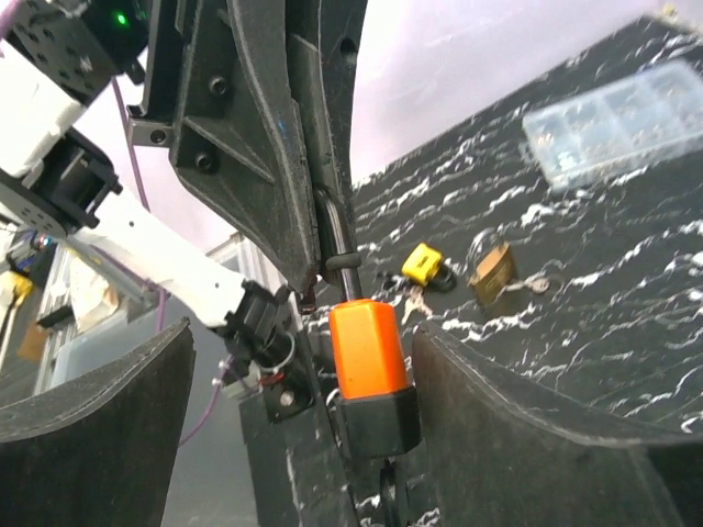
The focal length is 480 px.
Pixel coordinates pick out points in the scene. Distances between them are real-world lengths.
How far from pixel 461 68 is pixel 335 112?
736mm

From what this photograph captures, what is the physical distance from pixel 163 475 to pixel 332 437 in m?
0.49

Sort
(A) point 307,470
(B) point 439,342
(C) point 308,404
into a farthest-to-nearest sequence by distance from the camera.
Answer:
(C) point 308,404 > (A) point 307,470 > (B) point 439,342

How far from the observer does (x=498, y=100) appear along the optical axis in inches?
32.86

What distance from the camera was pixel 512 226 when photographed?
0.66m

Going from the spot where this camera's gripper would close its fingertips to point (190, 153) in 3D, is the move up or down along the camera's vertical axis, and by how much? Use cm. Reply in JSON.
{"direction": "up", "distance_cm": 6.1}

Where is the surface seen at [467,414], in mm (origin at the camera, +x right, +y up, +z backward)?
(23, -30, -98)

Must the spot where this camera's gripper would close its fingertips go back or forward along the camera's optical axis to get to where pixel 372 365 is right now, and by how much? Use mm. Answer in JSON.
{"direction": "back", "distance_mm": 20}

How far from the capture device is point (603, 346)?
0.52 meters

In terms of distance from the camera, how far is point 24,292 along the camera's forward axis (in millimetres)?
2669

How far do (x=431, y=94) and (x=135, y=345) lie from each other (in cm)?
69.1

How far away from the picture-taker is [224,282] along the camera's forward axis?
565 millimetres

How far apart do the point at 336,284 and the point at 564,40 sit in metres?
0.85

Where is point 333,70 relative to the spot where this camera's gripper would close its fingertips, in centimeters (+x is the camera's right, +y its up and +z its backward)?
(1.5, 8.4, -1.4)

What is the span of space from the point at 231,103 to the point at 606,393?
470 mm

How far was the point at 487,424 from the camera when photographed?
0.09m

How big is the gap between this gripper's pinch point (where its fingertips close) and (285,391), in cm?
51.7

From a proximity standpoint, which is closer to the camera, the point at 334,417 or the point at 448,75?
the point at 334,417

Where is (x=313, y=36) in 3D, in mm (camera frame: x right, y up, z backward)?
(-13, 75, -158)

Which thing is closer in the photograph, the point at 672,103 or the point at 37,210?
the point at 37,210

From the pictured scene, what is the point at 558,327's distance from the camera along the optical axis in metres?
0.55

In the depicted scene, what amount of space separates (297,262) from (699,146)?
650 mm

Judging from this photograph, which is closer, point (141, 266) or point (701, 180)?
point (141, 266)

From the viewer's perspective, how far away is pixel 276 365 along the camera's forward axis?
0.65 m

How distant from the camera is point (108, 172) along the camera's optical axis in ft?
1.55

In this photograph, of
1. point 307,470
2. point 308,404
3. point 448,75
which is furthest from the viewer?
point 448,75

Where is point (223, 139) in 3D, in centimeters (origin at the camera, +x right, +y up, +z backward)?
(-4.7, 4.5, -17.0)
